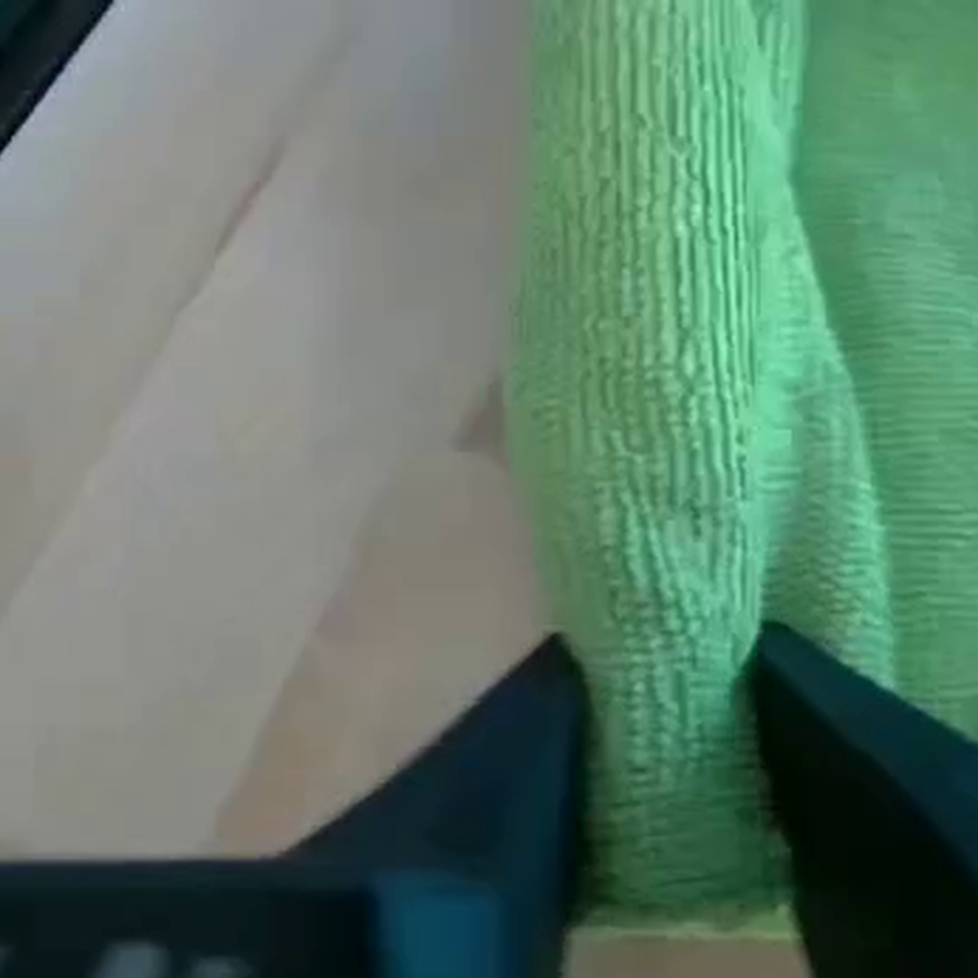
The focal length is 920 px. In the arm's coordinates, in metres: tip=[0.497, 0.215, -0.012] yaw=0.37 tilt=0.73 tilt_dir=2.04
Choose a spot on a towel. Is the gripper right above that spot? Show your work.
Towel: at (660, 611)
Going straight down, the gripper lands at: (677, 669)
Gap right in the image ≈ -0.002 m
Gap up in the image ≈ 0.003 m
Image right, in the arm's axes = (cos(yaw), sin(yaw)) = (cos(0.37), sin(0.37)) = (0.932, 0.362)
Image up, in the arm's axes = (-sin(yaw), cos(yaw)) = (-0.362, 0.932)
Move = gap right × image right + gap up × image up = -0.002 × (0.932, 0.362) + 0.003 × (-0.362, 0.932) = (-0.003, 0.002) m
Goal = tip + move = (0.497, 0.215) + (-0.003, 0.002) = (0.494, 0.217) m
Distance to move = √((-0.003)² + 0.002²) = 0.004 m
Lined up (within 0.02 m)? 0.004 < 0.02, so yes
